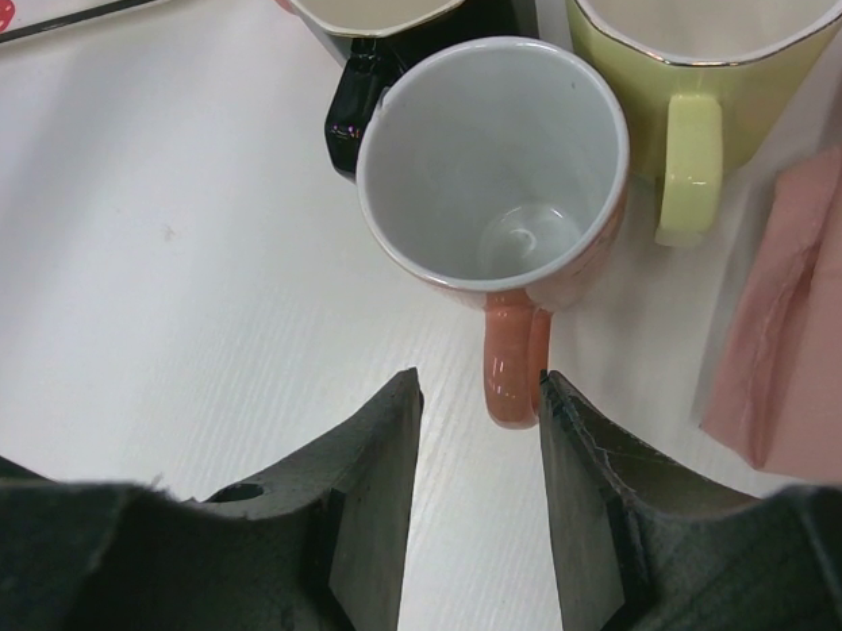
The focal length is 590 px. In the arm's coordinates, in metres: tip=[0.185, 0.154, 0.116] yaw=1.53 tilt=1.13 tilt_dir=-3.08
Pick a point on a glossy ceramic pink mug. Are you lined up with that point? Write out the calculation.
Glossy ceramic pink mug: pixel (496, 142)
Going straight down, the gripper lands at: (501, 394)
Error right in the picture ≈ -0.004 m
Error up in the picture ≈ 0.095 m
Picture right, in the arm's axes = (cos(yaw), sin(yaw)) = (cos(1.53), sin(1.53)) = (0.041, 0.999)
Picture up, in the arm's axes = (-sin(yaw), cos(yaw)) = (-0.999, 0.041)
Move = error right × picture right + error up × picture up = -0.004 × (0.041, 0.999) + 0.095 × (-0.999, 0.041) = (-0.095, 0.000) m
Target = tip + move = (0.185, 0.154) + (-0.095, 0.000) = (0.090, 0.154) m
Distance to move = √((-0.095)² + 0.000²) = 0.095 m
Lined up (within 0.02 m)? 0.095 ≥ 0.02, so no
